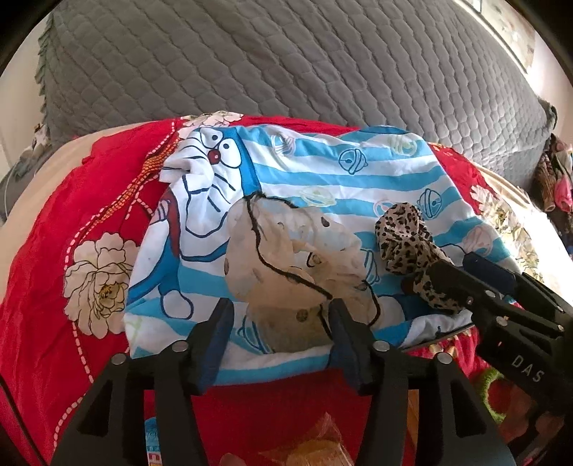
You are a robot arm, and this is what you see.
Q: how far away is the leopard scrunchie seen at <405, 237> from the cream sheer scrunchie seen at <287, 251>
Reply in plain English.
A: A straight line from the cream sheer scrunchie seen at <287, 251> to the leopard scrunchie seen at <405, 237> would be 3.8 inches long.
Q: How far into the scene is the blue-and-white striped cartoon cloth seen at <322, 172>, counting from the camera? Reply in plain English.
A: Judging by eye, the blue-and-white striped cartoon cloth seen at <322, 172> is 9.6 inches from the camera.
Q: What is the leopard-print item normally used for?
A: Tying up hair
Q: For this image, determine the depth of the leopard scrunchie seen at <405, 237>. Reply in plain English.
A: The leopard scrunchie seen at <405, 237> has a depth from the camera of 5.9 inches.
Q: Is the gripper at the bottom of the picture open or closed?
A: The gripper at the bottom is open.
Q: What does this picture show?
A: A black gripper reaches toward a sheer pale scrunchie on a blue-and-white striped cartoon cloth over red floral fabric, while a second black gripper at the right is at a leopard-print scrunchie.
